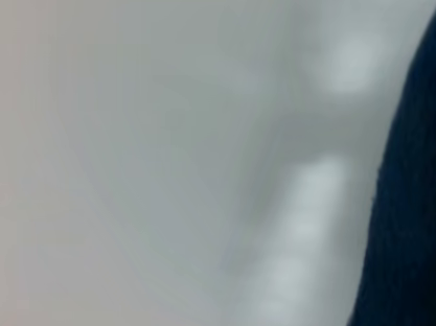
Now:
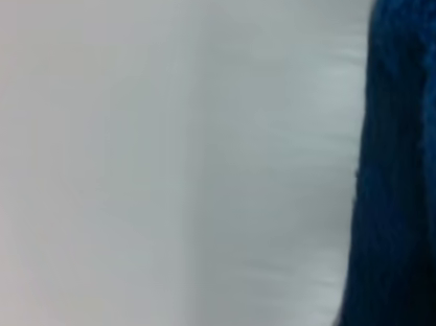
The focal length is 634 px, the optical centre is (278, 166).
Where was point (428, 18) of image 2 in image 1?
moved
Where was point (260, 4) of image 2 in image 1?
out of view
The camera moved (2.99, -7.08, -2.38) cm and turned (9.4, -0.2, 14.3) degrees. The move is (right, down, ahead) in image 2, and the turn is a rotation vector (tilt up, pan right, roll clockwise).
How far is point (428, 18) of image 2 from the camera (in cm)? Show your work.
Same point in image 1: it moved, so can't triangulate
Depth ~ 12.0 cm
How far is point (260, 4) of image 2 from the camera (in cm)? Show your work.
Same point in image 1: out of view, so can't triangulate
Depth ~ 12.5 cm
